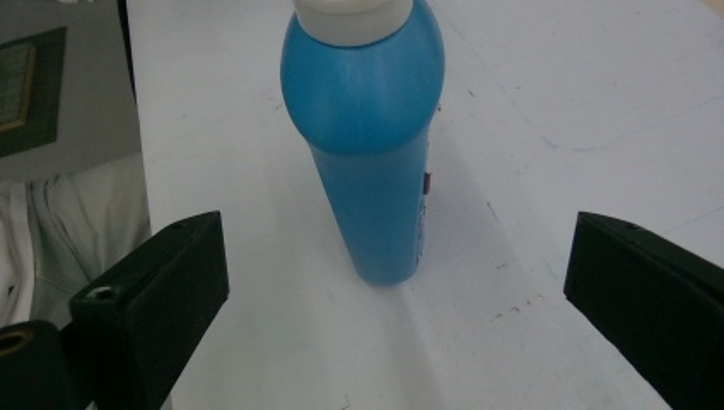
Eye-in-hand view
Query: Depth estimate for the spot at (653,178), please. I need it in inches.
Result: 10.1 in
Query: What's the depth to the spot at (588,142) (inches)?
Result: 10.8 in
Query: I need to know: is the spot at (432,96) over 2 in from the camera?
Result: yes
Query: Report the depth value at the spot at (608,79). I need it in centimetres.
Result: 29.9 cm
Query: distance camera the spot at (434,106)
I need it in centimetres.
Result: 10.9 cm
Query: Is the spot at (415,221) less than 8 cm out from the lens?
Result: no
